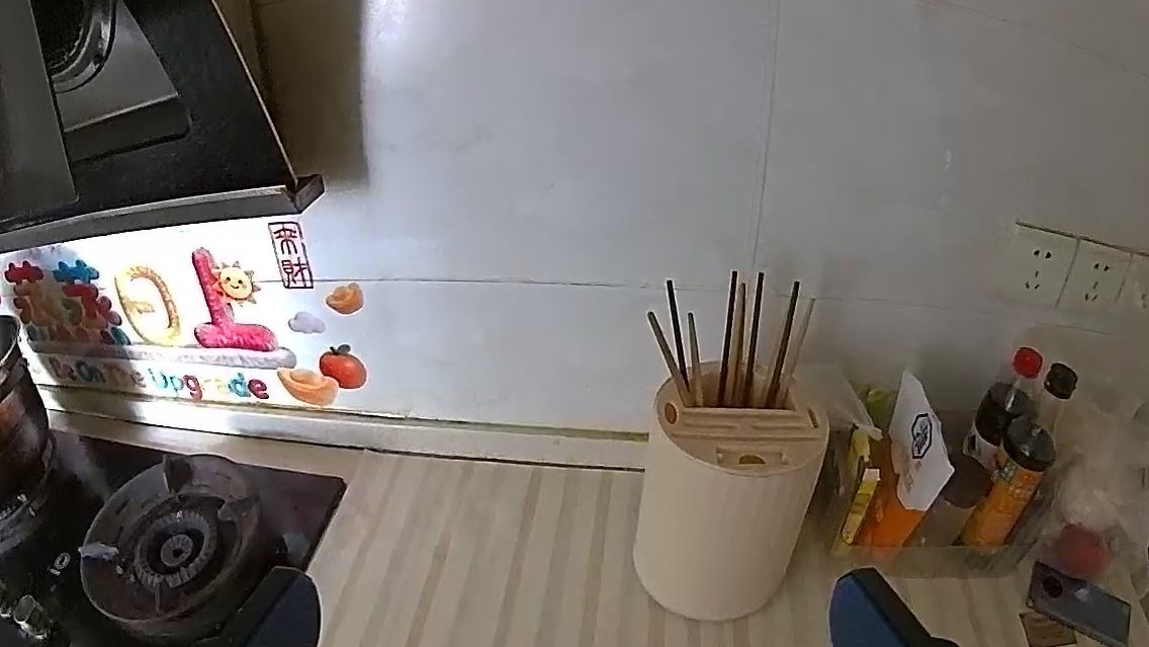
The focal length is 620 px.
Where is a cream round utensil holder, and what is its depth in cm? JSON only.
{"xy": [731, 477], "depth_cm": 42.8}
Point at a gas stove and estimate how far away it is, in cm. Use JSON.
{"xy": [137, 550], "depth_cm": 52.4}
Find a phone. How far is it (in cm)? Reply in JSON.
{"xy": [1080, 604], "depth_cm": 48.5}
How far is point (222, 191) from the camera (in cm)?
43.8
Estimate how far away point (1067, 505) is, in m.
0.474
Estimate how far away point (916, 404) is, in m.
0.507
